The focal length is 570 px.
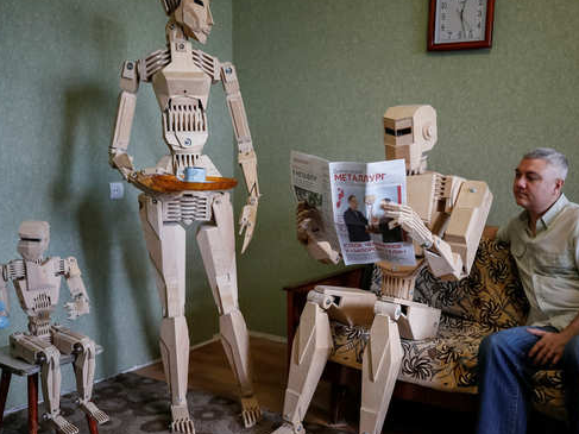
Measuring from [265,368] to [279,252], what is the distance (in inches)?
29.9

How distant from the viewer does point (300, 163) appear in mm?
2056

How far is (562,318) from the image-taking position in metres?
2.00

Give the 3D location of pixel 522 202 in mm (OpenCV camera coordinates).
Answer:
(885, -55, 2119)

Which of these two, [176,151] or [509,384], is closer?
[509,384]

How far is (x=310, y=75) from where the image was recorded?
133 inches

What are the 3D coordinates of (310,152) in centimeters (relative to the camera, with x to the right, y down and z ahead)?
(13, -38, 338)

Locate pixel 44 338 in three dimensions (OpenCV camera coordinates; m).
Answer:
(-0.91, 0.46, 2.17)

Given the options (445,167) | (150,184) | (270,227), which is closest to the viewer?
(150,184)

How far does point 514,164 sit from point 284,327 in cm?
173

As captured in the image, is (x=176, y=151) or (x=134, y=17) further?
(x=134, y=17)

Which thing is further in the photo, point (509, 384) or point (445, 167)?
point (445, 167)

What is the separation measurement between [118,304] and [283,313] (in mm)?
1041

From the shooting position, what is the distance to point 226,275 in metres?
2.54

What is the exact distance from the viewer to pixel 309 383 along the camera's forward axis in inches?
88.7

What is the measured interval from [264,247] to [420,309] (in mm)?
1614

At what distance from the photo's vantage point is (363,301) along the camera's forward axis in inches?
90.1

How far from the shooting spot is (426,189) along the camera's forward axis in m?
2.10

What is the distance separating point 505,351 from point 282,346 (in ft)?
6.26

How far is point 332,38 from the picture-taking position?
129 inches

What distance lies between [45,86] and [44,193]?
485 mm

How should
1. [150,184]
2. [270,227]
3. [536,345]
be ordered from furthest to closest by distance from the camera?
[270,227] → [150,184] → [536,345]

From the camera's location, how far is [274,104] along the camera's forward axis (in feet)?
11.6
